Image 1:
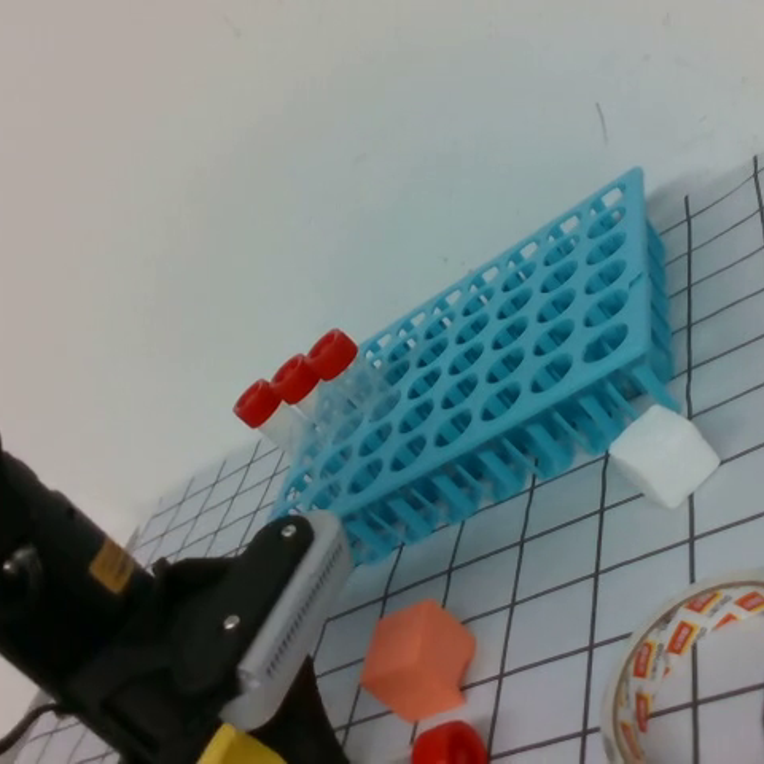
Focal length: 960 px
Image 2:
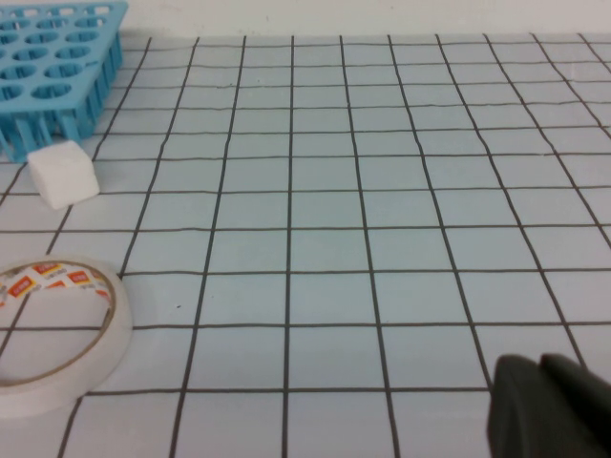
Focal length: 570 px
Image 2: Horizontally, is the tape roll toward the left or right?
Left.
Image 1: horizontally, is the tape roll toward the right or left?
Right.
